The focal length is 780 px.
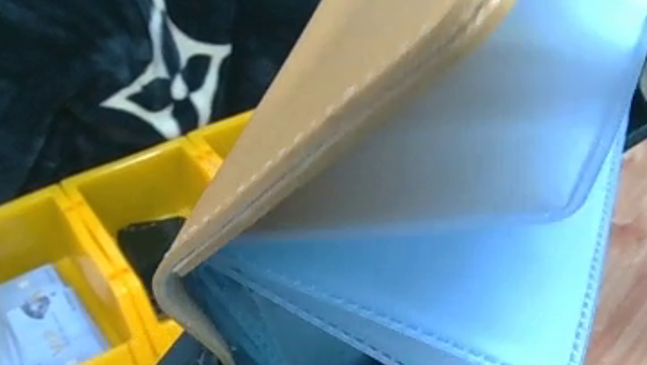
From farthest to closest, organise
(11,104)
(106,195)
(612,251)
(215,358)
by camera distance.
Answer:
1. (612,251)
2. (106,195)
3. (11,104)
4. (215,358)

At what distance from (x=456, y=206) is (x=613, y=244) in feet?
2.157

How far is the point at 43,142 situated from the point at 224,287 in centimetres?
55.7

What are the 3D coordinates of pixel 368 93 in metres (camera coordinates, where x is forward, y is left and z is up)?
(0.109, -0.006, 0.012)

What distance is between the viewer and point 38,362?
1.926 ft

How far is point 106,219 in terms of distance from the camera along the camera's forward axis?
0.684 meters

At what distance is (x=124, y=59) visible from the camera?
0.673m

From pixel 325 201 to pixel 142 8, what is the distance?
59.4 cm

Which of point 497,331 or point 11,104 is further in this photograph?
point 11,104

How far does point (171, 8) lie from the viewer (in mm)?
701

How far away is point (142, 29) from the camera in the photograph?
2.231ft

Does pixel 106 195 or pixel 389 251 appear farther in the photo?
pixel 106 195

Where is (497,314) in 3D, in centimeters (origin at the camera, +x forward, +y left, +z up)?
(13.0, -2.9, -2.2)

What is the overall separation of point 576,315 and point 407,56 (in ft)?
0.186

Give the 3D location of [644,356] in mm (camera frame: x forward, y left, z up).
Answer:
(630, -265, -145)

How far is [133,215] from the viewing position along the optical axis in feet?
2.301

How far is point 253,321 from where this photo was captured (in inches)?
5.04

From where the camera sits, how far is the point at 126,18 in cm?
67.0

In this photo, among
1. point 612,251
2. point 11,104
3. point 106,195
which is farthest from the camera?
point 612,251

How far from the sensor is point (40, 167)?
0.647 m

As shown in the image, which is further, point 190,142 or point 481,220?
point 190,142

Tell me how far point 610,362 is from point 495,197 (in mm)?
562

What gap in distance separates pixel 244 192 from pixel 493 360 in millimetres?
51
